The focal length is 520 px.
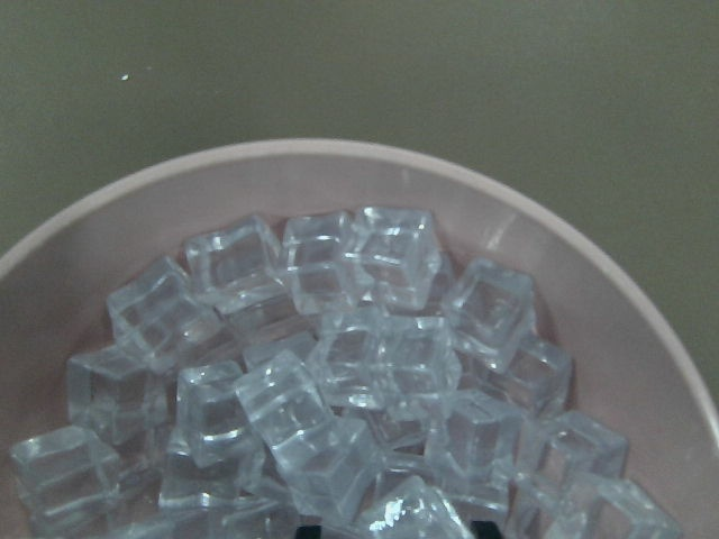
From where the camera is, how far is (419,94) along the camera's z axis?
0.726 feet

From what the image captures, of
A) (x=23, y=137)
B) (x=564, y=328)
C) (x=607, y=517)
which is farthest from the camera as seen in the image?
(x=23, y=137)

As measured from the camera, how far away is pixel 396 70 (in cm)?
22.2

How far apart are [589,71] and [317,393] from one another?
17.9cm

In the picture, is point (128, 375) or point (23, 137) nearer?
point (128, 375)

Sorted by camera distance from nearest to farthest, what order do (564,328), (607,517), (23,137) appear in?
(607,517) < (564,328) < (23,137)

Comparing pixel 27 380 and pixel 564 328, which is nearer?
pixel 27 380

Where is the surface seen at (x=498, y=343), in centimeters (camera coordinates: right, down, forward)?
(4.1, 2.1, 15.5)

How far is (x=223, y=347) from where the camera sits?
0.162 metres

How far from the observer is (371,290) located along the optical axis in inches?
6.16

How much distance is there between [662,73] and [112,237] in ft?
0.745

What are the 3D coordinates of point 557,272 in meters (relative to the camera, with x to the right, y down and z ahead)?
(0.067, 0.000, 0.177)

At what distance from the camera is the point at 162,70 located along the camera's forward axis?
219mm

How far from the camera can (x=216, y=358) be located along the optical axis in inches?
6.40

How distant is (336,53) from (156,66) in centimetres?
7.6

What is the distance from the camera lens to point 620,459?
0.483ft

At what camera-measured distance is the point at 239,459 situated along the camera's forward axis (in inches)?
6.22

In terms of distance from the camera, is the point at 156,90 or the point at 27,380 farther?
the point at 156,90

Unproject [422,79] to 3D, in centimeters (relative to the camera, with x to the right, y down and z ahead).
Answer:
(2.7, -8.2, 22.2)

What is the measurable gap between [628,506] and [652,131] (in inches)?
6.20

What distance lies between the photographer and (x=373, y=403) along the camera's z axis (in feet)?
0.519

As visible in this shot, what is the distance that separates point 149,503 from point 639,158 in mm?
228

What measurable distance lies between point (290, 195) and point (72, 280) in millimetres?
65
